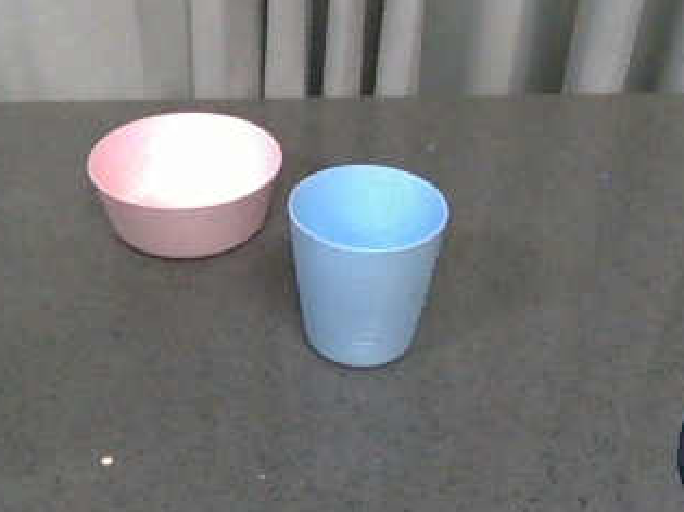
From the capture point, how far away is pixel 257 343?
0.46 meters

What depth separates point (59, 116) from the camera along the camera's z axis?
0.67m

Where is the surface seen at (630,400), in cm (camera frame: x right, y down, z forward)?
(13.9, 7.0, 43.8)

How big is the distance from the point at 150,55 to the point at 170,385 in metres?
0.35

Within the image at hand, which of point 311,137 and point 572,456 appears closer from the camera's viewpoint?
point 572,456

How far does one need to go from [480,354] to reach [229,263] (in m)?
0.16

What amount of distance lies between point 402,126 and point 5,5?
32.7 cm

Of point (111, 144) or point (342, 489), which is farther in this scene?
point (111, 144)

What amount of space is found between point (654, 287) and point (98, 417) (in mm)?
320

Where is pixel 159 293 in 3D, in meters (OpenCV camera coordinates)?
(-0.105, 0.022, 0.488)

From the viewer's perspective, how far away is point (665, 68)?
0.75m

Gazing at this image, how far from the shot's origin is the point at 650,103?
2.386 ft

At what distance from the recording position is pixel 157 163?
57.5cm

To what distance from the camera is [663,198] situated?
0.60 metres

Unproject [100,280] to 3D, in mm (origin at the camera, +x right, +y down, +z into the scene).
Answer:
(-141, 15, 495)

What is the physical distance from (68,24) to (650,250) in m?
0.45

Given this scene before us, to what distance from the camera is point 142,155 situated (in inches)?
22.35

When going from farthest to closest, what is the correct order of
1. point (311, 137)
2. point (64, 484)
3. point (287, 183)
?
point (311, 137)
point (287, 183)
point (64, 484)

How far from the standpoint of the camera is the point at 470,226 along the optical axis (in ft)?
1.84

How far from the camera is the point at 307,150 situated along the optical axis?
25.10 inches

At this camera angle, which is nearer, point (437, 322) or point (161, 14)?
point (437, 322)

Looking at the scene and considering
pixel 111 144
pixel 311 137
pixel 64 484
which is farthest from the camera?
pixel 311 137

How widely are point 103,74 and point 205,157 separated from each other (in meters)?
0.17
